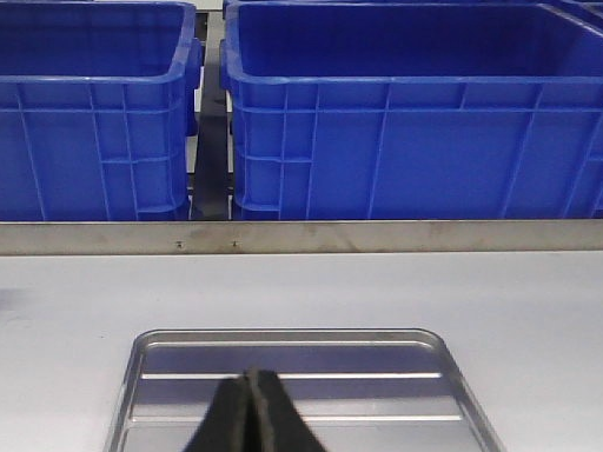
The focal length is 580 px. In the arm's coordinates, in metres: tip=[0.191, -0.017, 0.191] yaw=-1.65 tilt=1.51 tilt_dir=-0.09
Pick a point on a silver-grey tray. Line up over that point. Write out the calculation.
Silver-grey tray: pixel (385, 397)
Going straight down, the gripper lands: below the picture
Offset right in the picture ≈ 0.098 m
Offset up in the picture ≈ 0.232 m
Picture right, in the arm's axes = (cos(yaw), sin(yaw)) = (cos(-1.65), sin(-1.65)) = (-0.079, -0.997)
Picture up, in the arm's axes = (-sin(yaw), cos(yaw)) = (0.997, -0.079)
Move = offset right × picture right + offset up × picture up = 0.098 × (-0.079, -0.997) + 0.232 × (0.997, -0.079) = (0.224, -0.116) m
Goal = tip + move = (0.191, -0.017) + (0.224, -0.116) = (0.415, -0.133) m
Distance to move = √(0.224² + (-0.116)²) = 0.252 m
Lined up to begin with (within 0.02 m)? 0.252 ≥ 0.02, so no
